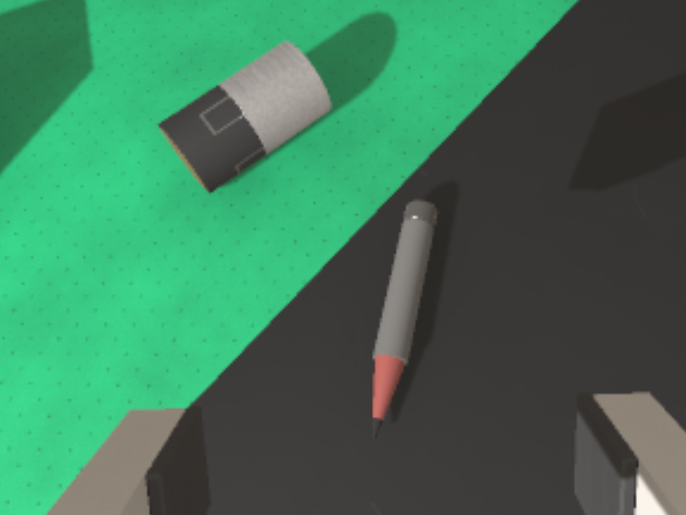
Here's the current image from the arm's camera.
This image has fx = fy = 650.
Of the surface at (423, 449) and the battery near (248, 115), the more remote from the camera is the battery near (248, 115).
Of the surface at (307, 181) and the marker near (402, 304), the more remote from the camera is the surface at (307, 181).
Of the surface at (62, 34) and the surface at (568, 300), the more remote from the camera is the surface at (62, 34).
